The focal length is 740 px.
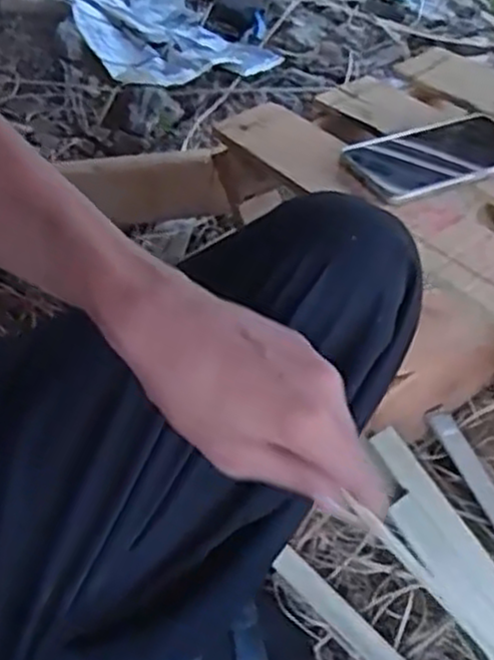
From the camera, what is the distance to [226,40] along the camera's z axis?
1.34m

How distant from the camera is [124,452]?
1.554ft

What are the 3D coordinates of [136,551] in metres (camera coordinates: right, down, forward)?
(-0.067, 0.134, 0.458)

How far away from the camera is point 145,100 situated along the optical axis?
113.4 centimetres

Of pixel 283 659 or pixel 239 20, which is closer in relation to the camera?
pixel 283 659

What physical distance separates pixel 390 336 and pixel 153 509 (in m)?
0.18

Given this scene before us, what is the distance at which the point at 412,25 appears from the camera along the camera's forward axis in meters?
1.43

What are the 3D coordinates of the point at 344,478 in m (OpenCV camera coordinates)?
(0.045, 0.069, 0.350)

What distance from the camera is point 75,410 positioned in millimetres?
477

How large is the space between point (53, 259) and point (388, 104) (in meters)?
0.44

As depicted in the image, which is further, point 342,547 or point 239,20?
point 239,20

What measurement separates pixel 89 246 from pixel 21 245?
0.04 metres

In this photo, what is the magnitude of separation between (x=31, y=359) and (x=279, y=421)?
216mm

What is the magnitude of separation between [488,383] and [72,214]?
1.881 feet

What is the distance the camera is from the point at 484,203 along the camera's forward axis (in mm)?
595

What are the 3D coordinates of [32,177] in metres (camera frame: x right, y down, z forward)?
(-0.113, -0.081, 0.387)

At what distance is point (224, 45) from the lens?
1.33 metres

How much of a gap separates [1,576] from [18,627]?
0.099ft

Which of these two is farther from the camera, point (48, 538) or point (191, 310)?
point (48, 538)

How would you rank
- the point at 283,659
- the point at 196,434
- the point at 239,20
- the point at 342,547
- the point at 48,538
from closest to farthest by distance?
the point at 196,434 < the point at 48,538 < the point at 283,659 < the point at 342,547 < the point at 239,20

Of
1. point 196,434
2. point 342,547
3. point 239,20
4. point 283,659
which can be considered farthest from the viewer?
point 239,20

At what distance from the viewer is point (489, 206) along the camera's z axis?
593mm

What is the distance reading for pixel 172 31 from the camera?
127.9 cm
